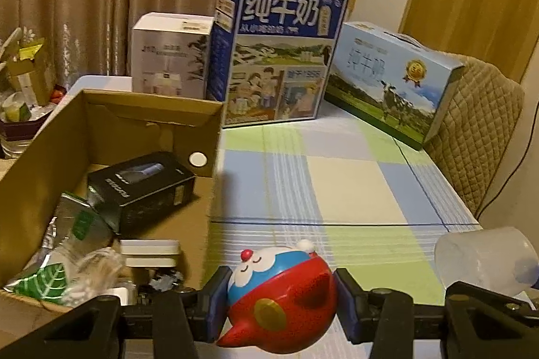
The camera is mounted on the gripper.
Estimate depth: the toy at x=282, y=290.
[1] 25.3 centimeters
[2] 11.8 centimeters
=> [2]
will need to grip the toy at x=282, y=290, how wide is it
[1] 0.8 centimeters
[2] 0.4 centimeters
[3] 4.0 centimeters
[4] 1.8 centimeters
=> [3]
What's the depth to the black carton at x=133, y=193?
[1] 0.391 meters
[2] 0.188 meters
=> [1]
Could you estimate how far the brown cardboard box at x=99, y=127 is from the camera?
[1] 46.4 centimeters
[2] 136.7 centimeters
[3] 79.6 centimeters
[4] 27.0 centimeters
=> [1]
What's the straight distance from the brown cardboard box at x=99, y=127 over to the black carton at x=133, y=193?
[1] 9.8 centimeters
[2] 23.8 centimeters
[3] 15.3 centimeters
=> [3]
